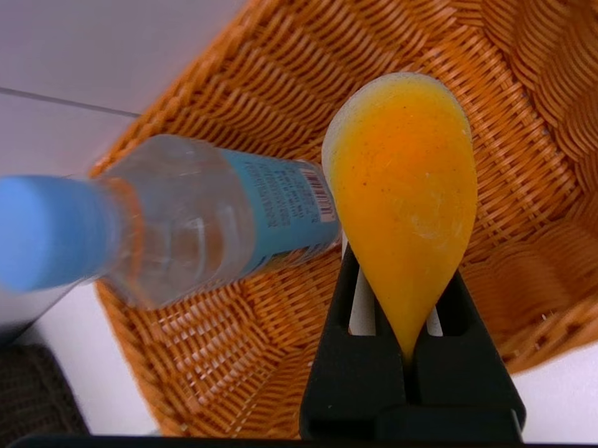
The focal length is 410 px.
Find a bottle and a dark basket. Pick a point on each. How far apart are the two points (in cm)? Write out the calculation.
Bottle: pixel (199, 215), depth: about 14.4 cm
Dark basket: pixel (14, 403), depth: about 36.1 cm
Difference across the image: about 29.9 cm
Depth difference = 36.1 - 14.4 = 21.7 cm
Total distance = sqrt(difference across the image^2 + depth difference^2) = sqrt(29.9^2 + 21.7^2) = 36.9 cm
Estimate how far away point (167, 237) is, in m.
0.14
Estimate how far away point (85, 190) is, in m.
0.11
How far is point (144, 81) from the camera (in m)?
0.20
